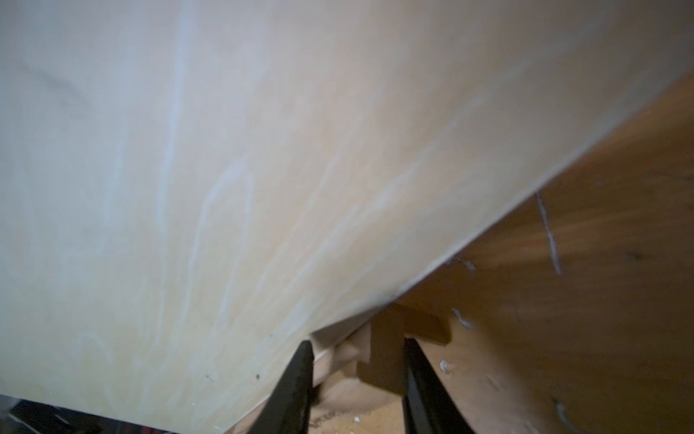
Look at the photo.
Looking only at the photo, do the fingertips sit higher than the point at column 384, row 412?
Yes.
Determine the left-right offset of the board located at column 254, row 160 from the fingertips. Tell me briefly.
2.4 cm to the left, more or less.
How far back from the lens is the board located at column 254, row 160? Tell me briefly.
It's about 4.9 cm away.
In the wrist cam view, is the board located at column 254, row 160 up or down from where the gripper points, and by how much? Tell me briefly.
That's 7.5 cm up, gripper frame.
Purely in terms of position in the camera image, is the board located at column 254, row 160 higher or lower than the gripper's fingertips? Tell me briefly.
In the camera image, the board located at column 254, row 160 appears higher than the gripper's fingertips.
